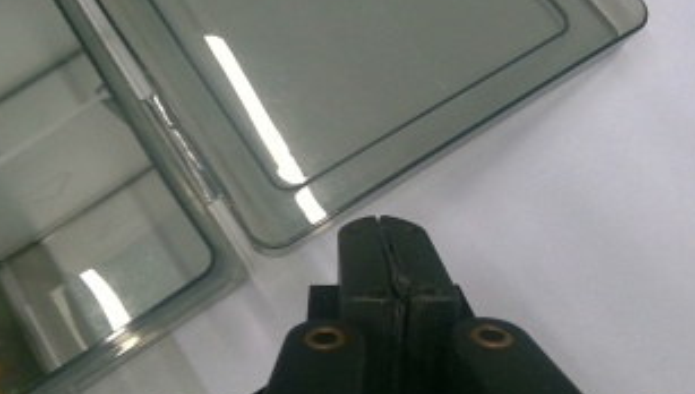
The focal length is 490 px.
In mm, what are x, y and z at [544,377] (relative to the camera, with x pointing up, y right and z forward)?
(-23, 25, 62)

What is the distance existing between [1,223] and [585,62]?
0.583 feet

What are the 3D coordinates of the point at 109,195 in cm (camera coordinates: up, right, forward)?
(0.0, -7.3, 14.8)

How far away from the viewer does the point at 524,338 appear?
0.071m

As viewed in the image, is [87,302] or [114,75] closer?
[114,75]

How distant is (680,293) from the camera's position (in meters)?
0.142

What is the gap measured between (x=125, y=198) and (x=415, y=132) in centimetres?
9.1

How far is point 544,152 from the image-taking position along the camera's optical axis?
0.153 metres

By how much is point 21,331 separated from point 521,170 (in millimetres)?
155

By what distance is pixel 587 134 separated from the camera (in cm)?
15.4

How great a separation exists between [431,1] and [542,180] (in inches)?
2.69

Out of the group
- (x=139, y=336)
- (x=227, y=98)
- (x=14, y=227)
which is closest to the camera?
(x=139, y=336)

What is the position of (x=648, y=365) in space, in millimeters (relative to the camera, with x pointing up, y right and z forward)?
(-48, 85, 137)

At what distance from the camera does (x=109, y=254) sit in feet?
0.473

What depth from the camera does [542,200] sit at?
0.149 metres

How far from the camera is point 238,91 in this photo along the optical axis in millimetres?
156

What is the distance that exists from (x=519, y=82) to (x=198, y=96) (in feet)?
0.331

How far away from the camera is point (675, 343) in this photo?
13.9cm

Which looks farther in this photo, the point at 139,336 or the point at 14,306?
the point at 14,306

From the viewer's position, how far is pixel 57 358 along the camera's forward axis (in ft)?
0.449

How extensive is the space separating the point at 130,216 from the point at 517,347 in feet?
0.394

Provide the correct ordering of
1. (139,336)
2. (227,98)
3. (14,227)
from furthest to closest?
1. (227,98)
2. (14,227)
3. (139,336)

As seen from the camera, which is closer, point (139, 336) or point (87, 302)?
point (139, 336)
